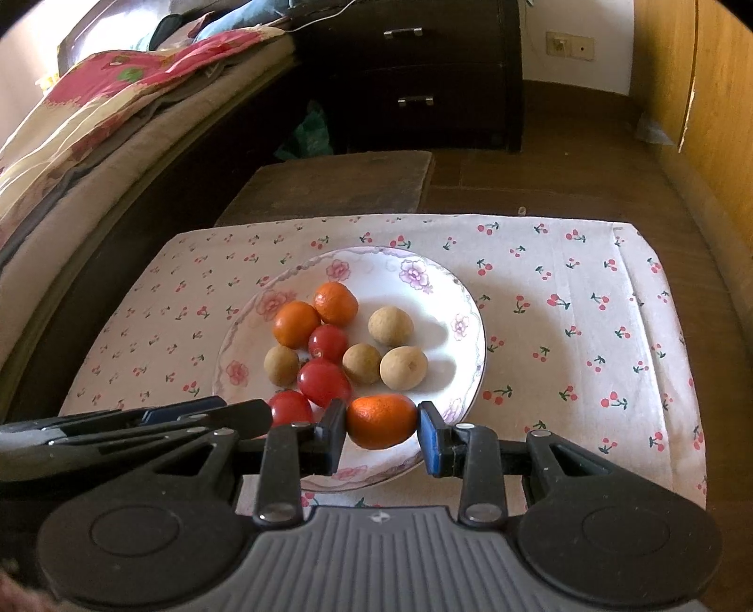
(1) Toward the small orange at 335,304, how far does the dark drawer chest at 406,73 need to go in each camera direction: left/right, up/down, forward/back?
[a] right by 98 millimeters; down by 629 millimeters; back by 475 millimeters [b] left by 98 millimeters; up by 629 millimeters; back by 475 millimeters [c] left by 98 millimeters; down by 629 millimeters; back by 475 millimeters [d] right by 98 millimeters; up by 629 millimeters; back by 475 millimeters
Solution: c
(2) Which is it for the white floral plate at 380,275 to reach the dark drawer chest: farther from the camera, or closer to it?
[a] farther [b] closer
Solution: a
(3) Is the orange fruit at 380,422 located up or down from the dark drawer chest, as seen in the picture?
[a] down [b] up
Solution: a
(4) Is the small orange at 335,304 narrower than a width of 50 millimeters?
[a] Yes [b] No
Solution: a
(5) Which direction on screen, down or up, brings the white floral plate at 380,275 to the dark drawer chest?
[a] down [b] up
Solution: b
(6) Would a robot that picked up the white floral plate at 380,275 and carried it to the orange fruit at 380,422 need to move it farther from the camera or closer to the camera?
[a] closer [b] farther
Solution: a
